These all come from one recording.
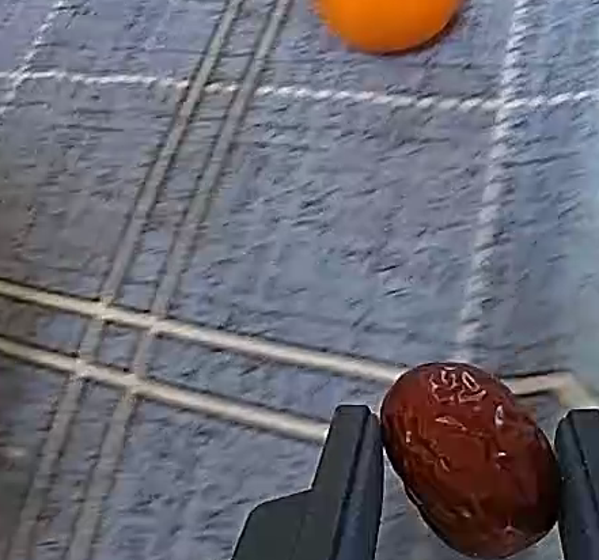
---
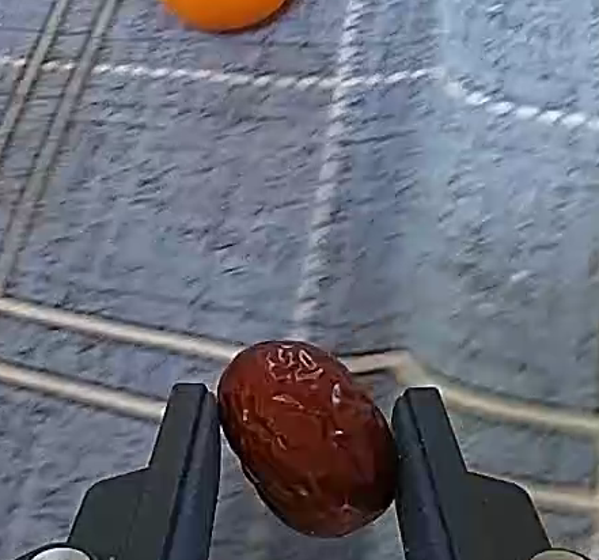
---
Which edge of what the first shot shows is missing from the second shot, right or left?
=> Left.
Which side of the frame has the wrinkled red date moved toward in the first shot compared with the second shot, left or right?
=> Right.
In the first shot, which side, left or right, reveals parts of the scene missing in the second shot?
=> Left.
